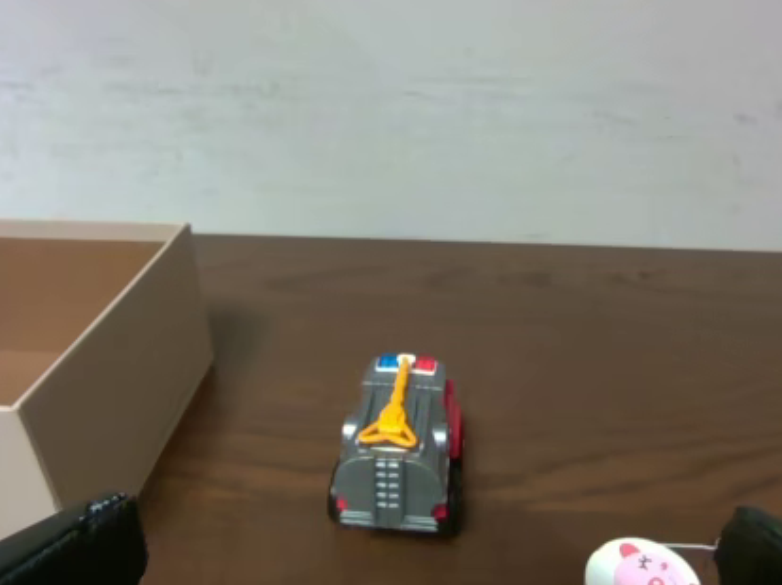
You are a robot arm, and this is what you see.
forward fingertip travel left to the toy fire truck: 15.3 cm
the toy fire truck left-right relation to gripper: left
